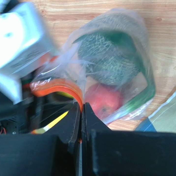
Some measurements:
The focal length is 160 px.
Q1. How far is the surface at (154, 140) located from the surface at (23, 49)?
A) 9.7 cm B) 3.4 cm C) 5.7 cm
A1. A

Q2. Relative to the surface at (23, 49), how far back does the surface at (153, 13) sit?
A) 9.9 cm B) 7.0 cm C) 19.9 cm D) 14.1 cm
A2. C

Q3. If I drew a straight line from the surface at (77, 7) to the surface at (163, 13), how long would it be?
A) 18.1 cm B) 33.4 cm
A3. A

